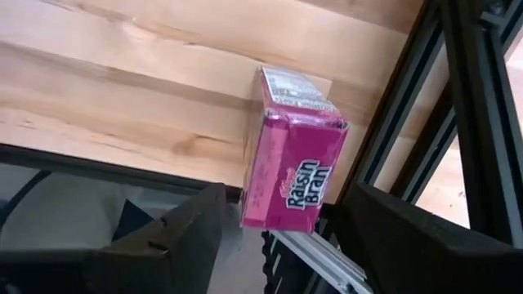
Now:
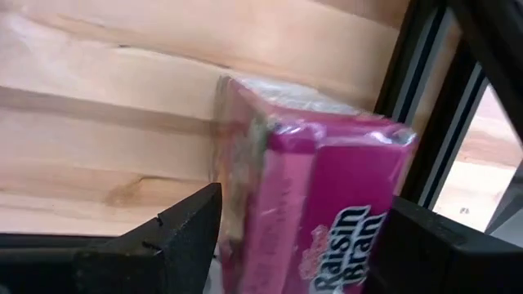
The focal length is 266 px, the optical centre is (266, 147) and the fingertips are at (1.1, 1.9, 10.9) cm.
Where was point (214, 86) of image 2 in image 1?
[253, 75]
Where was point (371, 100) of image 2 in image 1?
[379, 90]
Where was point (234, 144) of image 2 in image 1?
[256, 118]
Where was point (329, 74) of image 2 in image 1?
[343, 69]
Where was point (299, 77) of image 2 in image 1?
[318, 71]
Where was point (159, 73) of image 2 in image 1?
[214, 63]
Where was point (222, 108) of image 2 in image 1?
[256, 92]
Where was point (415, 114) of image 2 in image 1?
[414, 106]
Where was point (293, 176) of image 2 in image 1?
[276, 139]
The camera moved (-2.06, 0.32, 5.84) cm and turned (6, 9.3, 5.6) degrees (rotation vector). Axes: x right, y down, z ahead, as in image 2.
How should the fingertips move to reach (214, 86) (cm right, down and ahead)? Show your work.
Match in image 1: (253, 75)
Lens distortion: small, but the point shifts too little to triangulate reliably
Depth ~ 16.6 cm
Right of the camera = (x - centre x) * depth / focal length = (214 - 266) * 16.6 / 266 = -3.2 cm
Down from the camera = (y - centre y) * depth / focal length = (86 - 147) * 16.6 / 266 = -3.8 cm
From the fingertips = (right, down, depth) - fingertips = (-3.2, -3.8, 16.6) - (1.1, 1.9, 10.9) = (-4.3, -5.7, 5.7) cm
Between the fingers? no
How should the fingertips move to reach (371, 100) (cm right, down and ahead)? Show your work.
Match in image 1: (379, 90)
Lens distortion: small
With the camera's turn undone = (379, 90) rotated by (-6, -9.3, -5.6) degrees = (325, 113)
Disparity in x = 325 - 371 = -46 px
Pixels from centre = 325 - 266 = 59 px
Depth = (focal length * move right - pixels from centre * move ahead) / disparity = (266 * (-2.06) - 59 * 5.84) / (-46) = (-547.96 - 344.56) / (-46) = -892.52 / (-46) = 19.4 cm
Right of the camera = (x - centre x) * depth / focal length = (371 - 266) * 19.4 / 266 = 7.7 cm
Down from the camera = (y - centre y) * depth / focal length = (100 - 147) * 19.4 / 266 = -3.4 cm
From the fingertips = (right, down, depth) - fingertips = (7.7, -3.4, 19.4) - (1.1, 1.9, 10.9) = (6.6, -5.3, 8.5) cm
Between the fingers? no
